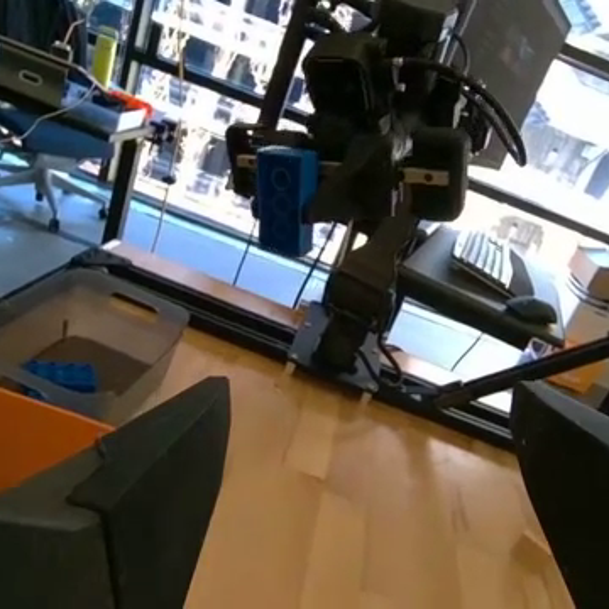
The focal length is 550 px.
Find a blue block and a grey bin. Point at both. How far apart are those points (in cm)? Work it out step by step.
Blue block: at (290, 166), depth ≈ 34.1 cm
Grey bin: at (83, 318), depth ≈ 62.2 cm
Offset across the image ≈ 27.2 cm
Depth offset = 62.2 − 34.1 = 28.1 cm
Distance = √(offset across the image² + depth offset²) = √(27.2² + 28.1²) = 39.1 cm
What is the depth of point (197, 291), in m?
0.79
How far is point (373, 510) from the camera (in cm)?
55.3
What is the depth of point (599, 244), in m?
3.56
